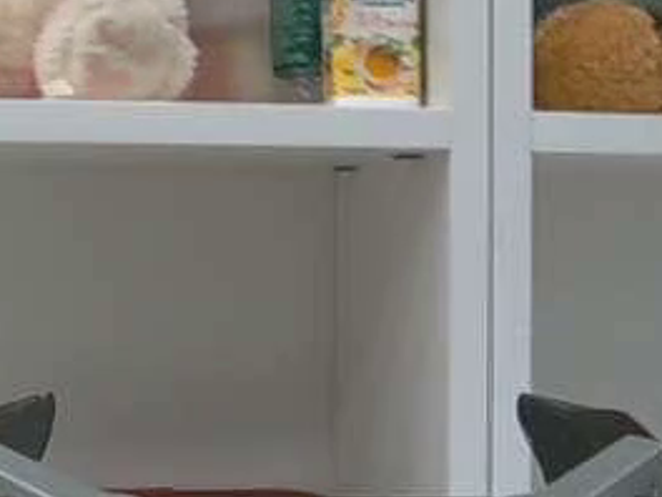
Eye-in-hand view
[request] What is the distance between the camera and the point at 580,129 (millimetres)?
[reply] 451 mm
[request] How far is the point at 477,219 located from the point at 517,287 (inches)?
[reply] 1.4 in
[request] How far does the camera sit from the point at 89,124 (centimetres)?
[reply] 40.2 cm
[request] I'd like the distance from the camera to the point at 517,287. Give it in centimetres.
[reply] 44.7 cm
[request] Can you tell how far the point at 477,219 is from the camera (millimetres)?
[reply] 442 mm
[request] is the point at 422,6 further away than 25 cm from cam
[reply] yes
